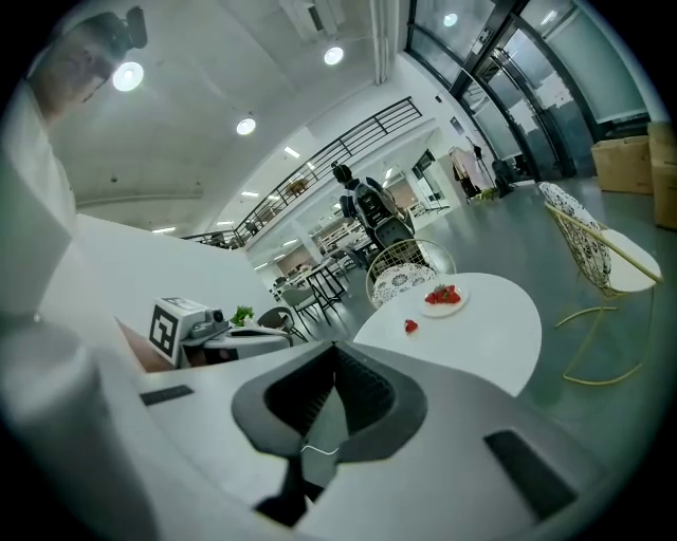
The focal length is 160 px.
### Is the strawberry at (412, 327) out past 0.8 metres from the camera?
no

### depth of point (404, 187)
4.99 metres

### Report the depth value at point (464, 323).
0.29 metres

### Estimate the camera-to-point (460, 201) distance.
3.49 metres

